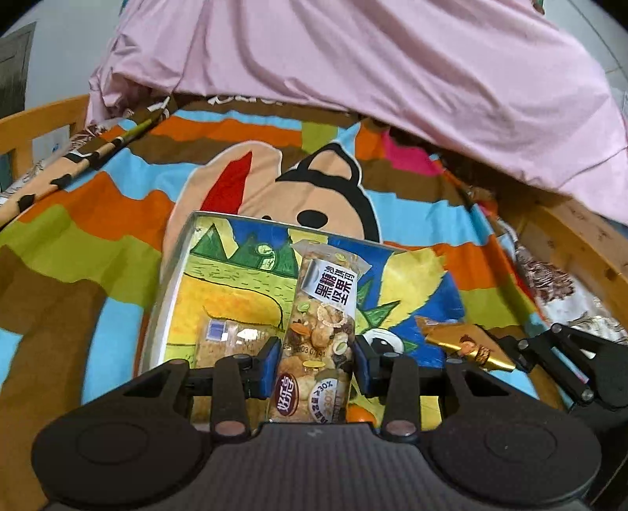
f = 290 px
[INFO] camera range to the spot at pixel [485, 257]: 18.2 inches
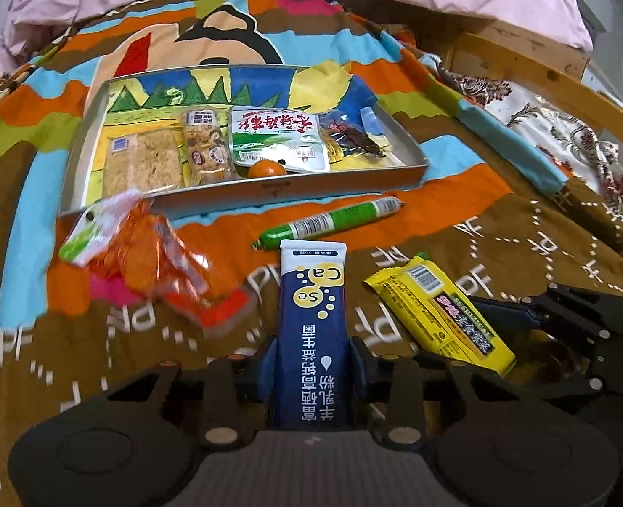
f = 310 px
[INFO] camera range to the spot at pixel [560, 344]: 6.3 inches
